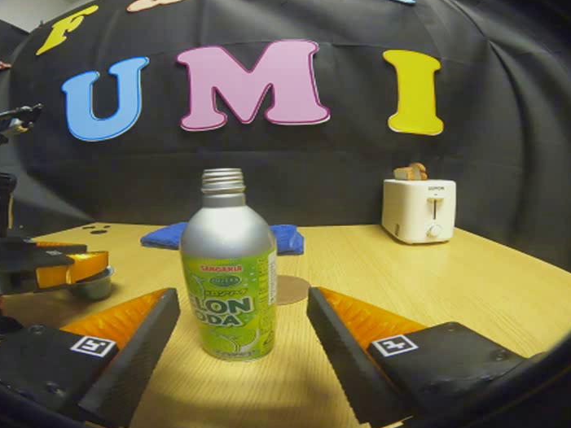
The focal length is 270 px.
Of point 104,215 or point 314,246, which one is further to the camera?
point 104,215

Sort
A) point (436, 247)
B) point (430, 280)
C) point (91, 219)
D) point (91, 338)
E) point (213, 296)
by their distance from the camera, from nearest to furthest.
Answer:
point (91, 338) < point (213, 296) < point (430, 280) < point (436, 247) < point (91, 219)

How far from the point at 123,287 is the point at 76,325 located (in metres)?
0.279

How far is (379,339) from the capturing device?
0.090 meters

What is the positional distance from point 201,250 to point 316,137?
52.7cm

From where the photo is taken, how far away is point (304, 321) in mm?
255

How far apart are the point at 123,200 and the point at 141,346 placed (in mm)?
696

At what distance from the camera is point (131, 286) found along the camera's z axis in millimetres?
317

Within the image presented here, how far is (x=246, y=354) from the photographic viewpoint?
180mm

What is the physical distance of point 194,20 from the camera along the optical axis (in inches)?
18.61

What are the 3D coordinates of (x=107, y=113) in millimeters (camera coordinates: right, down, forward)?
(-479, -312, 530)

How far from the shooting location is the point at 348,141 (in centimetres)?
60.6

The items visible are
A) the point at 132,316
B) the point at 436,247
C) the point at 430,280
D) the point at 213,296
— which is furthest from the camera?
the point at 436,247

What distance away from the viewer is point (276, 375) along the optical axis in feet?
0.555

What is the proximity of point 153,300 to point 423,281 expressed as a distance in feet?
1.149

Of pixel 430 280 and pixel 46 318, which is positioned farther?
pixel 430 280

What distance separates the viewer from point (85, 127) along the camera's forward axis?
1.707 feet

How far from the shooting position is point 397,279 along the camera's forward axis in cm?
34.8

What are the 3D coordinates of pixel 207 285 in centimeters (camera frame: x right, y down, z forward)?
(-4.8, 5.2, 15.3)

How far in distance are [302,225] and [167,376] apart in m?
0.563

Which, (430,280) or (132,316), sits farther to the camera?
(430,280)

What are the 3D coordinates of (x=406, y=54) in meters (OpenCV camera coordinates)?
(0.357, -0.476, 0.523)

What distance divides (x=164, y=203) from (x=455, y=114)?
88.5 centimetres
